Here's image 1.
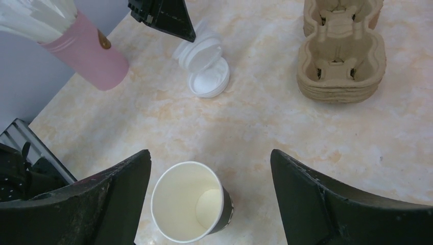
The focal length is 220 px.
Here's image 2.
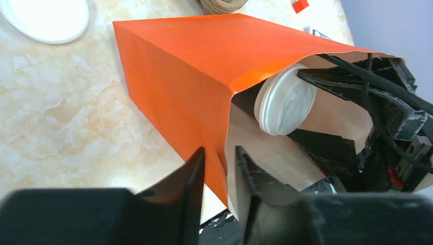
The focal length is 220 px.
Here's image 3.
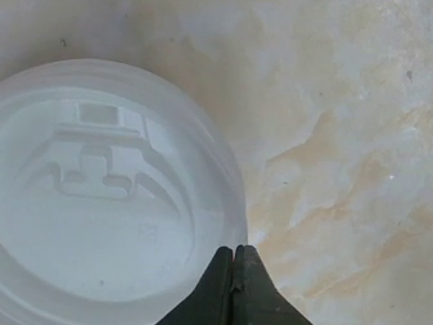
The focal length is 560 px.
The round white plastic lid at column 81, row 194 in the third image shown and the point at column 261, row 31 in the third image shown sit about 7.9 cm from each other.
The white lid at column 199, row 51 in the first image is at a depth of 37.4 cm.
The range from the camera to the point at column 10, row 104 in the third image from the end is 58.7 cm.
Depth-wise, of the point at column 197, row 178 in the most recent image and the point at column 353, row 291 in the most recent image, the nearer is the point at column 197, row 178 in the most recent image.
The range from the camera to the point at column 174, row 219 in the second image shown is 5.4 cm.
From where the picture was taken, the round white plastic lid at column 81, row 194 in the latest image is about 18.2 cm away.
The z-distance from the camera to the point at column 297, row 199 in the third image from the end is 10.1 cm.
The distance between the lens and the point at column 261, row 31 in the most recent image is 18.3 cm.
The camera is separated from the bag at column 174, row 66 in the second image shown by 16.2 cm.
